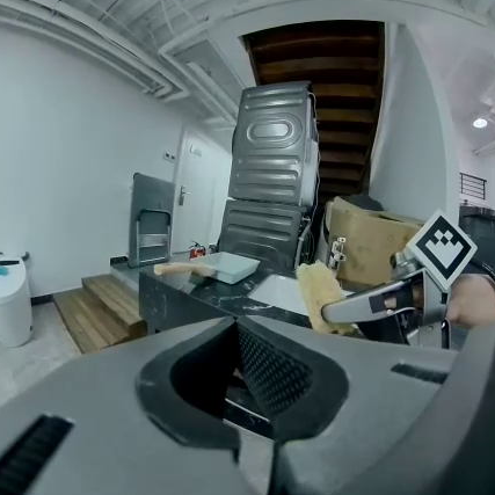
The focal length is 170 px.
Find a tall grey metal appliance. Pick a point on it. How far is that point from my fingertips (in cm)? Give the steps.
Where the fingertips would meet: at (244, 311), depth ≈ 11.0 cm
Tall grey metal appliance: at (271, 195), depth ≈ 103.3 cm
Ahead = object depth - fingertip depth = 103.3 - 11.0 = 92.3 cm
Right of the fingertips ≈ 23.1 cm
Down from the fingertips ≈ -26.9 cm
Distance = sqrt(ahead^2 + right^2 + down^2) = sqrt(92.3^2 + 23.1^2 + (-26.9)^2) = 98.9 cm
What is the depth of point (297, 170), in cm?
96.6
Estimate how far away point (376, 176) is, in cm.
186.4
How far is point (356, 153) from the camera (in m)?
1.853
